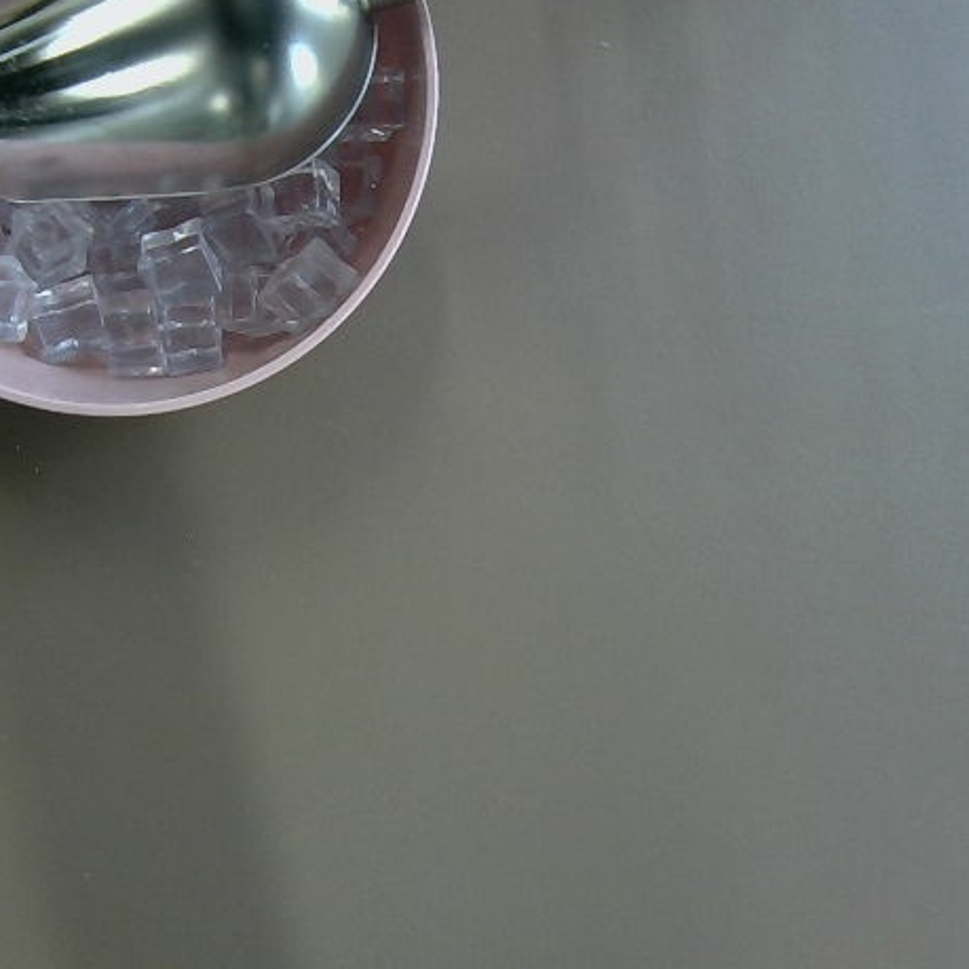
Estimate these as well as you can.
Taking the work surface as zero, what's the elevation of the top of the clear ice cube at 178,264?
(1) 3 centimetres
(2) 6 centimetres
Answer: (2)
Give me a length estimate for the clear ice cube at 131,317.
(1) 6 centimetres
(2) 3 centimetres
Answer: (2)
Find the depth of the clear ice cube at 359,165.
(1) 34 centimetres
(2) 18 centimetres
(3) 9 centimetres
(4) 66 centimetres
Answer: (1)
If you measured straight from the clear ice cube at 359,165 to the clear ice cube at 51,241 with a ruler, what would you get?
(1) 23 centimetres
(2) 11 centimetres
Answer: (2)
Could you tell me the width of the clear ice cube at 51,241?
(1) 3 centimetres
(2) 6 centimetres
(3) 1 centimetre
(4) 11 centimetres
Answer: (1)
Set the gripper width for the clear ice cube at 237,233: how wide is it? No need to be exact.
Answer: 2 centimetres
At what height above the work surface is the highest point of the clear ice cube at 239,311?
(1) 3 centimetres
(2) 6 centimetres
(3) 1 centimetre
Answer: (2)
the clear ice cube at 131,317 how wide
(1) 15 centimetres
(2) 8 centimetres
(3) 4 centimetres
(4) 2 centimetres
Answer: (4)
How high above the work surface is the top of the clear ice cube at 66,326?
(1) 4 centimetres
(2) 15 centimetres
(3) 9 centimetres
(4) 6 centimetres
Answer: (4)
